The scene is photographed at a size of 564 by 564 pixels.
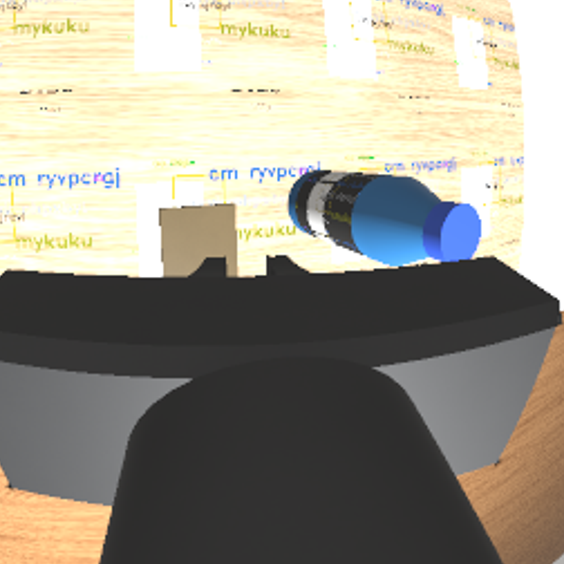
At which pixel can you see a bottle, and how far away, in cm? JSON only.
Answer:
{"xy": [383, 218], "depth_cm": 21.3}

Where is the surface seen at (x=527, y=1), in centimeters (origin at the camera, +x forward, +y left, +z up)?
(37.5, -33.0, 31.2)

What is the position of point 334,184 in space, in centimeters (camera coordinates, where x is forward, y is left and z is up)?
(26.2, -3.4, 6.1)

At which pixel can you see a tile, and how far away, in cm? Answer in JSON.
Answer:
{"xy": [198, 238], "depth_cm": 29.0}

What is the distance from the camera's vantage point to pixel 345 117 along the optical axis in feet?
1.034

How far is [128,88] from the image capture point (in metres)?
0.247

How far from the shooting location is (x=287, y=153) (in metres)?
0.305

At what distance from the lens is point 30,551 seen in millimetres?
1018

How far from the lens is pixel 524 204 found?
0.438 m

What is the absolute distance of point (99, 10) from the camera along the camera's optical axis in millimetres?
220

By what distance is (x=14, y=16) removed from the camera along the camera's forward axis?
19.8 centimetres

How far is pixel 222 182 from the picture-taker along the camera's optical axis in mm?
292
